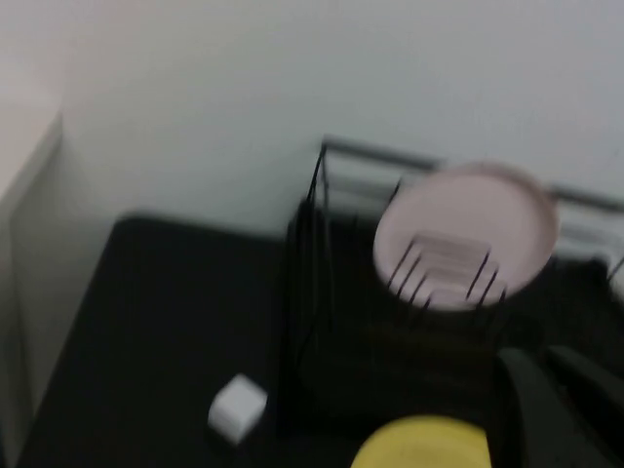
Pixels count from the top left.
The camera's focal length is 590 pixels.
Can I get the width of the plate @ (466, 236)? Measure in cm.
19.2 cm.
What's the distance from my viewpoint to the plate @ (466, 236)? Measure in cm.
63.4 cm.
